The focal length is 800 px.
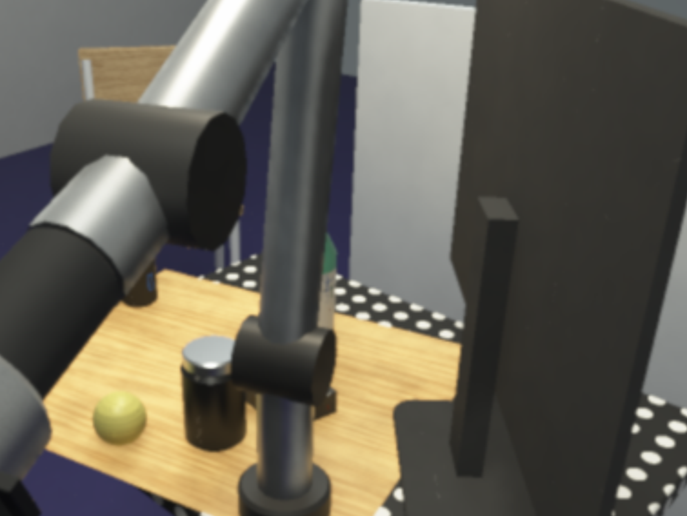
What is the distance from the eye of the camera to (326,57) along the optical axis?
600 millimetres

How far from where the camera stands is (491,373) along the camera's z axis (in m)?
0.74

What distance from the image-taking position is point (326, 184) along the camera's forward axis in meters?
0.63

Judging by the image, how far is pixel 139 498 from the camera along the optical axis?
5.904 feet

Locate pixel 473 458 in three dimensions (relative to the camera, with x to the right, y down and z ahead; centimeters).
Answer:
(12.6, 19.5, 77.4)

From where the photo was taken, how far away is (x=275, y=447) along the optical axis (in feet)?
2.23

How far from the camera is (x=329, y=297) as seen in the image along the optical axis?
99.5 cm

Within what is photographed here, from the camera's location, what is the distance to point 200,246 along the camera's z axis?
371 mm

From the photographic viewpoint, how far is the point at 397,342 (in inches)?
41.16

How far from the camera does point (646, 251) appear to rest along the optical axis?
41.7 cm

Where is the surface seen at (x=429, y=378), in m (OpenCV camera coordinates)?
(0.104, 0.146, 0.967)

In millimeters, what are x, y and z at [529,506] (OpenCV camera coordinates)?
(174, 233, 749)
